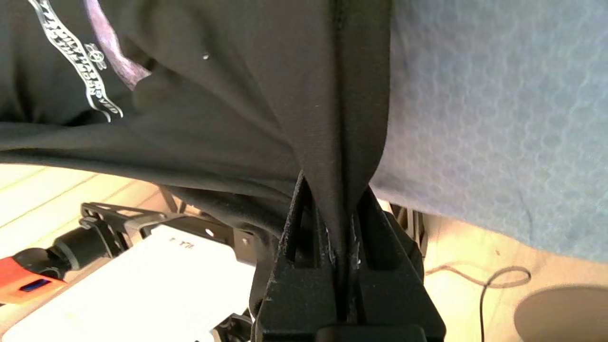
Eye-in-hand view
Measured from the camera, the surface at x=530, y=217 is 15.2 centimeters away.
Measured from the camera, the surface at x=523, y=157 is 13.7 centimeters away.
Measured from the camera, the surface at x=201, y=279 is 46.3 centimeters away.
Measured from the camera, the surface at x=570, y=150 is 12.4 centimeters away.
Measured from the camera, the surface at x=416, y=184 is 17.7 centimeters away.
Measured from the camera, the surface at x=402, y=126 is 16.2 centimeters away.
